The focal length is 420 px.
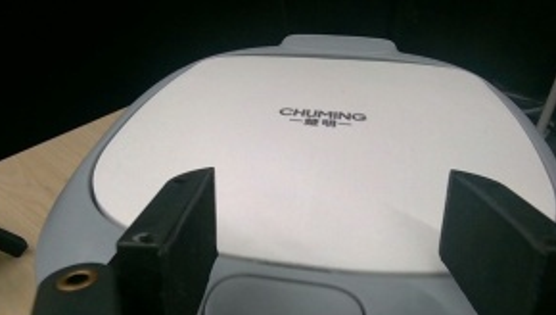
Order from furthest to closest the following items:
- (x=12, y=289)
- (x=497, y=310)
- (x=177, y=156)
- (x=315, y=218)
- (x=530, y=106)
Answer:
(x=530, y=106) → (x=12, y=289) → (x=177, y=156) → (x=315, y=218) → (x=497, y=310)

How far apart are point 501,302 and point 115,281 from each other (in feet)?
0.21

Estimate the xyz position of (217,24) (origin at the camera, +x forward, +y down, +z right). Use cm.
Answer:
(160.4, -50.7, -22.8)

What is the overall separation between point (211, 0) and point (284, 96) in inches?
58.01

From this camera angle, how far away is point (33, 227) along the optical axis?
493mm

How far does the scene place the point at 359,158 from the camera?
157mm

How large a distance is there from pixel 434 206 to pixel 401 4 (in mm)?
1492

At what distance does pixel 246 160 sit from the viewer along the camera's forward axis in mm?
158

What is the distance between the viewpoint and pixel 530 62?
202.7cm

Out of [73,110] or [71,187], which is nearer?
[71,187]

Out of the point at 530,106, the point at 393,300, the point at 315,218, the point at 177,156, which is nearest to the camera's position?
the point at 393,300

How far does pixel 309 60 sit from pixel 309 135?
77mm

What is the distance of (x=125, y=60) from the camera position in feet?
4.51

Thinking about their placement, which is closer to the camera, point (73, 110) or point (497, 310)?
point (497, 310)

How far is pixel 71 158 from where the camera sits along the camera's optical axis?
60.7 cm

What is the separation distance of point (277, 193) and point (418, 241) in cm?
4.8

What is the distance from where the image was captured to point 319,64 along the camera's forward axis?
0.752 ft

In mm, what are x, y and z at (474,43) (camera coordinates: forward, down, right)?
(2130, -589, 1016)

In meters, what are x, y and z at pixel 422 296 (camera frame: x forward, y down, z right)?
(0.107, 0.036, 0.038)

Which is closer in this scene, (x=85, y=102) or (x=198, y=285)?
(x=198, y=285)

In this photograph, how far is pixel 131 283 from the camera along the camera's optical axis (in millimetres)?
66

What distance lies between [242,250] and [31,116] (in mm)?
1296

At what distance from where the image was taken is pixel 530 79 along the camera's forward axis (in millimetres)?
2070
